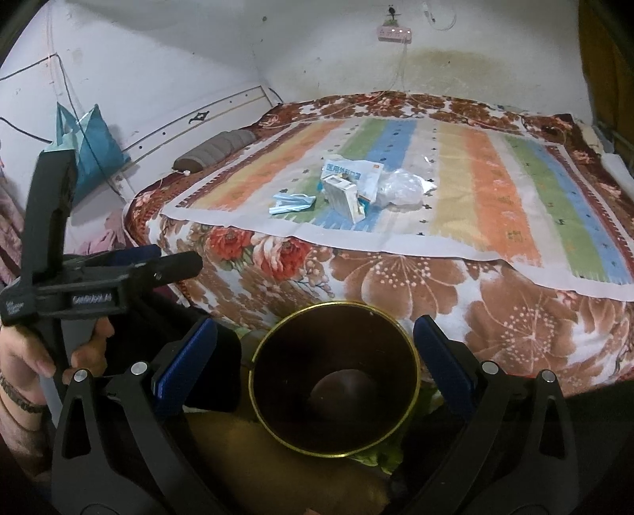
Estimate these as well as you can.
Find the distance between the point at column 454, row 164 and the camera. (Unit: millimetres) Roughly 560 millimetres.
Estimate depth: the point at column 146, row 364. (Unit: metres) About 0.071 metres from the camera.
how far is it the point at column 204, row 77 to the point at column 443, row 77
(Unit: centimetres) Somewhere around 135.1 centimetres.
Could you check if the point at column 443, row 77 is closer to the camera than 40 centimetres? No.
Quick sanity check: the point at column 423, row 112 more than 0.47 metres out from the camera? Yes.
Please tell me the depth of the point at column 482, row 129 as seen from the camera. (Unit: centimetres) It's about 77.1 centimetres away.
